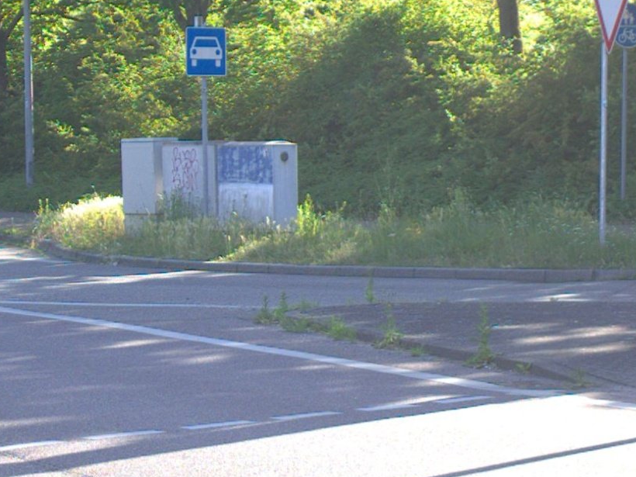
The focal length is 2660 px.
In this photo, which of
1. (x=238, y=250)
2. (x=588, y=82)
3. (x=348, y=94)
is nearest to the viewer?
(x=238, y=250)

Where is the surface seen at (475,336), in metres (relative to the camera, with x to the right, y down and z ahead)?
(1.13, 0.70, 19.17)

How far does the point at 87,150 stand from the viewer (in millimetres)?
50316

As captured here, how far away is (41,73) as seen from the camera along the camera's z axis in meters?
61.2

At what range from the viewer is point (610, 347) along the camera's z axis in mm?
18087

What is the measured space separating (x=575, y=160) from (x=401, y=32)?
701 cm

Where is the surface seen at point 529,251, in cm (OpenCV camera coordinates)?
(228, 14, 2885)

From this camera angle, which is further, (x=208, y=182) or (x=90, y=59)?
(x=90, y=59)

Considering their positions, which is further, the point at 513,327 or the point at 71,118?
the point at 71,118

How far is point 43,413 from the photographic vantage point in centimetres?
1450

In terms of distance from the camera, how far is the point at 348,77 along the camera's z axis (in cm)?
4298

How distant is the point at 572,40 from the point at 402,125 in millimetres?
3169

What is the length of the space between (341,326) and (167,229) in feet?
40.2

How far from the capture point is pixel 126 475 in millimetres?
11864

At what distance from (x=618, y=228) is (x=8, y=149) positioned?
27.7 m

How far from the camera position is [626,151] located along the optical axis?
36.2 m

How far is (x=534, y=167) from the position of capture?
122 ft

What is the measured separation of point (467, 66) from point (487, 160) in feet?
10.9

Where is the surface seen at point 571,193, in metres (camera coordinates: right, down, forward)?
(3.42, -0.60, 36.17)

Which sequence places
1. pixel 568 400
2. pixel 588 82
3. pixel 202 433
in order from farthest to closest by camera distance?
1. pixel 588 82
2. pixel 568 400
3. pixel 202 433

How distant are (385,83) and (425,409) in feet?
88.3

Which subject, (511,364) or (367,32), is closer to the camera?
(511,364)

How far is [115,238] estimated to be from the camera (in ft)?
111
